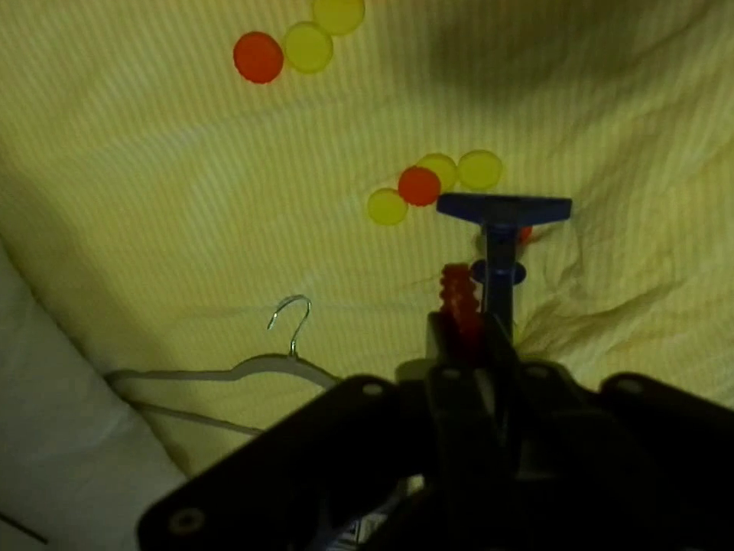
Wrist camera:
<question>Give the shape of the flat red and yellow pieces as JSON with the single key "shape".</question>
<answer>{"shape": "round"}</answer>
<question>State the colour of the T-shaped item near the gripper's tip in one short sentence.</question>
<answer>The T-shaped item is dark blue.</answer>
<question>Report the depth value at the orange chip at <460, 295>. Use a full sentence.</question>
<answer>The depth at the orange chip at <460, 295> is 169 mm.</answer>
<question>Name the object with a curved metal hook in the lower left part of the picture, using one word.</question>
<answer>Hanger</answer>
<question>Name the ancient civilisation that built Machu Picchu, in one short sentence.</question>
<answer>Machu Picchu was built by the Inca.</answer>
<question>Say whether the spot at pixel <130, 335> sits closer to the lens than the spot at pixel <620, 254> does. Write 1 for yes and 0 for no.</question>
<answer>0</answer>
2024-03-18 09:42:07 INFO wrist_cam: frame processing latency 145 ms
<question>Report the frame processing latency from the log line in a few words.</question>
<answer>145 ms</answer>
